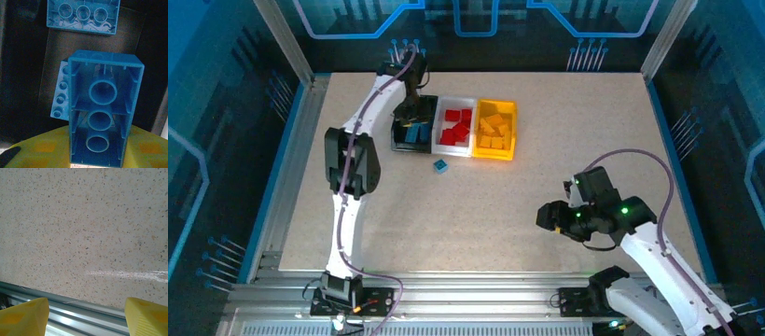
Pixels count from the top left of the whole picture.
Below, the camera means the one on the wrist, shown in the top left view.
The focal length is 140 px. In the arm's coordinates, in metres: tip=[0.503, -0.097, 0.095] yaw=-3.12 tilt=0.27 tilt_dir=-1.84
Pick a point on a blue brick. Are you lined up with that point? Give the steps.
Blue brick: pixel (104, 118)
Where the gripper would land: (97, 133)
Error right in the picture ≈ 0.002 m
Error up in the picture ≈ 0.017 m
Picture right, in the arm's axes = (cos(yaw), sin(yaw)) = (cos(-3.12), sin(-3.12)) = (-1.000, -0.022)
Picture up, in the arm's axes = (-sin(yaw), cos(yaw)) = (0.022, -1.000)
Move = error right · picture right + error up · picture up = 0.002 · (-1.000, -0.022) + 0.017 · (0.022, -1.000) = (-0.002, -0.017) m
Target = tip + move = (0.503, -0.097) + (-0.002, -0.017) = (0.501, -0.114) m
Distance to move = √((-0.002)² + (-0.017)²) = 0.017 m
Lined up (within 0.02 m)? 0.017 < 0.02, so yes
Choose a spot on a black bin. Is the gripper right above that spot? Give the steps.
Black bin: pixel (20, 67)
Where the gripper would land: (97, 133)
Error right in the picture ≈ -0.058 m
Error up in the picture ≈ 0.041 m
Picture right, in the arm's axes = (cos(yaw), sin(yaw)) = (cos(-3.12), sin(-3.12)) = (-1.000, -0.022)
Picture up, in the arm's axes = (-sin(yaw), cos(yaw)) = (0.022, -1.000)
Move = error right · picture right + error up · picture up = -0.058 · (-1.000, -0.022) + 0.041 · (0.022, -1.000) = (0.059, -0.040) m
Target = tip + move = (0.503, -0.097) + (0.059, -0.040) = (0.562, -0.137) m
Distance to move = √(0.059² + (-0.040)²) = 0.071 m
Lined up (within 0.02 m)? 0.071 ≥ 0.02, so no
